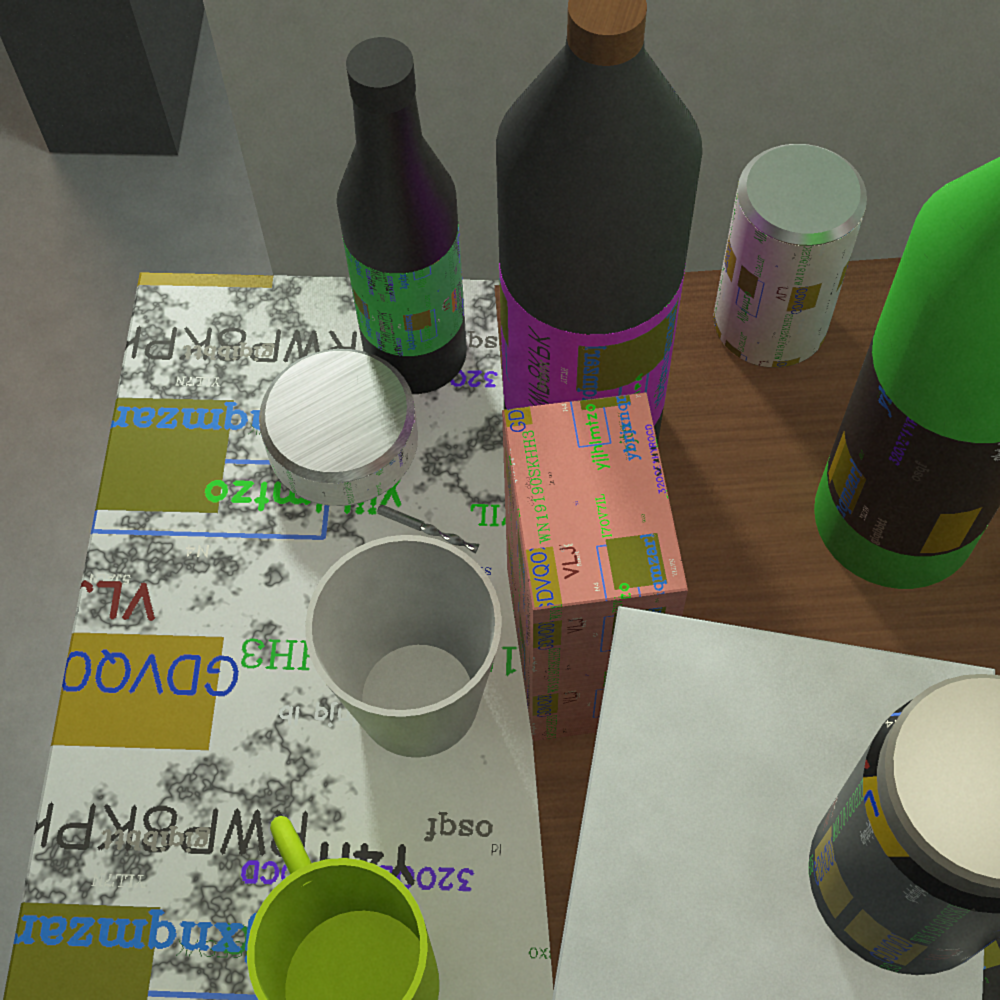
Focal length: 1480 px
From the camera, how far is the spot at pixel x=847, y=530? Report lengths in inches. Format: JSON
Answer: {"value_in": 30}
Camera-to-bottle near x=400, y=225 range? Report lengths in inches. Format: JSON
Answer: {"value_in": 28}
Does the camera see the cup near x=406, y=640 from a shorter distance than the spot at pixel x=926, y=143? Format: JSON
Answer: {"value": true}
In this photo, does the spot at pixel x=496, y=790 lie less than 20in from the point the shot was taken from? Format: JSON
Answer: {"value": false}
